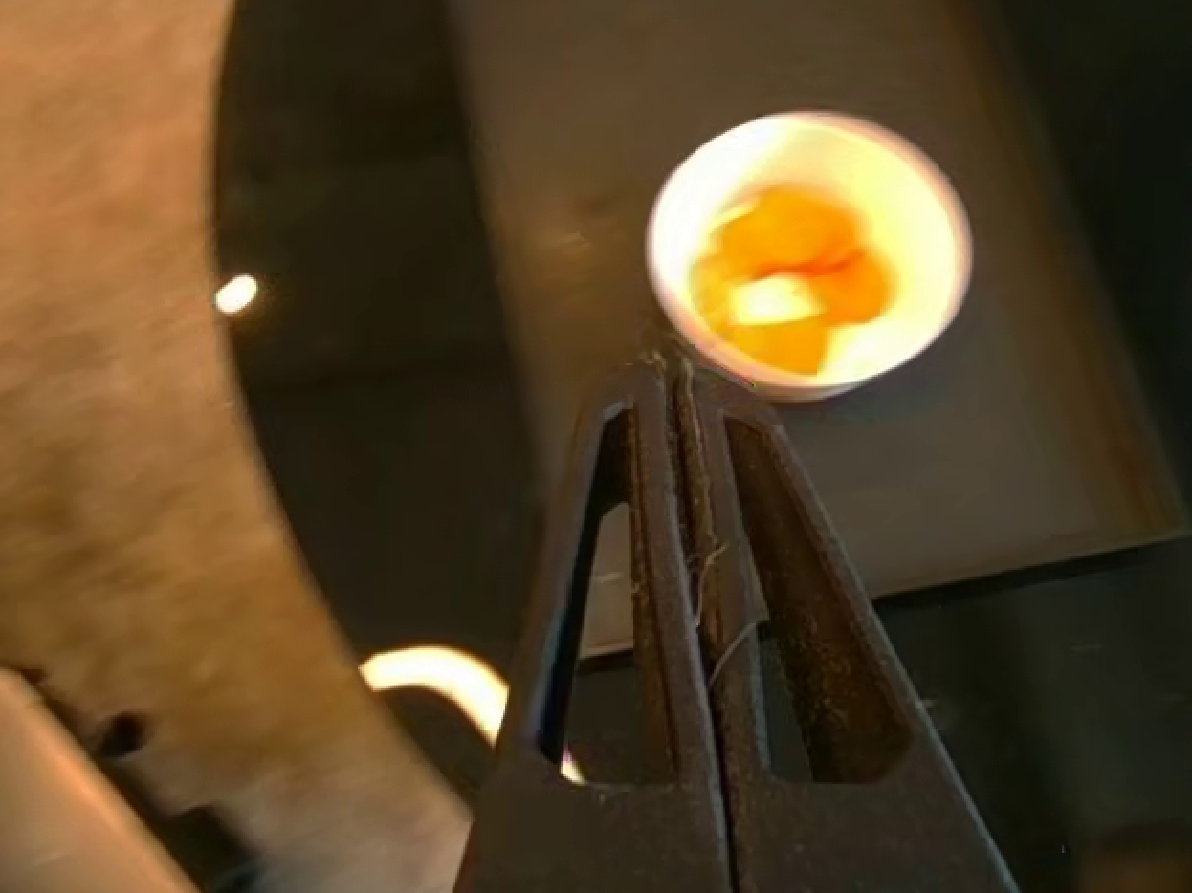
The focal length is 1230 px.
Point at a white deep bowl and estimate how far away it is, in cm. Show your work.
Position in the image: (814, 150)
Edge pixels: (668, 317), (949, 183)
Apparent size = √((949 − 668)² + (317 − 183)²) = 311 px
Physical size ≈ 12.6 cm
Distance = focal length × physical size / apparent size = 1230 × 12.6 / 311 = 49.8 cm
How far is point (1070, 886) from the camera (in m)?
0.451
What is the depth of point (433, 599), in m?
0.491
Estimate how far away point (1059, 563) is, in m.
0.486
